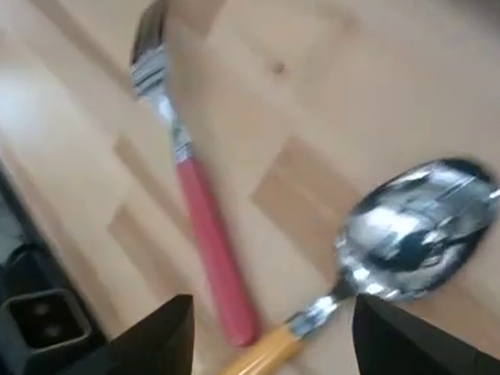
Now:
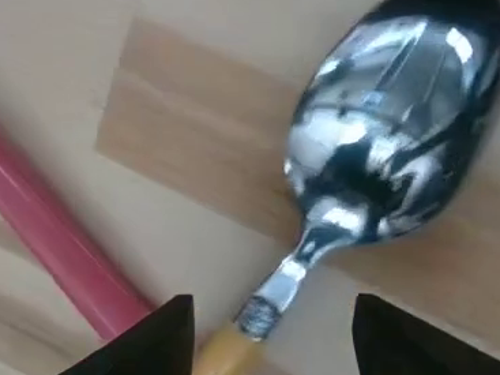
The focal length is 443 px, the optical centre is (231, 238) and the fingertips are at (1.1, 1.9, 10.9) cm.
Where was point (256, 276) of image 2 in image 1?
[308, 299]
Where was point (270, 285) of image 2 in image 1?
[313, 307]
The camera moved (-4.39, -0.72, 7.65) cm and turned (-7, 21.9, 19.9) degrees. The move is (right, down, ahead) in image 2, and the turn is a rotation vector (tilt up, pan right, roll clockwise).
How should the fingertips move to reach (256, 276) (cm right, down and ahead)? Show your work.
Match in image 1: (308, 299)
Lens distortion: small
Without the rotation = (308, 299) rotated by (7, -21.9, -19.9) degrees = (147, 245)
Shift in x = 147 - 256 = -109 px
Pixels from centre = 147 - 231 = -84 px
Depth = (focal length * move right - pixels from centre * move ahead) / shift = (443 * (-4.39) - (-84) * 7.65) / (-109) = (-1944.77 - (-642.6)) / (-109) = -1302.17 / (-109) = 11.9 cm
Right of the camera = (x - centre x) * depth / focal length = (256 - 231) * 11.9 / 443 = 0.7 cm
Down from the camera = (y - centre y) * depth / focal length = (276 - 238) * 11.9 / 443 = 1.0 cm
Offset = (right, down, depth) - fingertips = (0.7, 1.0, 11.9) - (1.1, 1.9, 10.9) = (-0.4, -0.9, 1.0) cm
Would the fingertips close on that exact spot? maybe
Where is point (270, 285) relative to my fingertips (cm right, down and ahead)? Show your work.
Match in image 1: (313, 307)
Lens distortion: small
Without the rotation = (313, 307) rotated by (7, -21.9, -19.9) degrees = (154, 250)
Shift in x = 154 - 270 = -116 px
Pixels from centre = 154 - 231 = -77 px
Depth = (focal length * move right - pixels from centre * move ahead) / shift = (443 * (-4.39) - (-77) * 7.65) / (-116) = (-1944.77 - (-589.05)) / (-116) = -1355.72 / (-116) = 11.7 cm
Right of the camera = (x - centre x) * depth / focal length = (270 - 231) * 11.7 / 443 = 1.0 cm
Down from the camera = (y - centre y) * depth / focal length = (285 - 238) * 11.7 / 443 = 1.2 cm
Offset = (right, down, depth) - fingertips = (1.0, 1.2, 11.7) - (1.1, 1.9, 10.9) = (-0.1, -0.7, 0.8) cm
Would the fingertips close on that exact spot? maybe
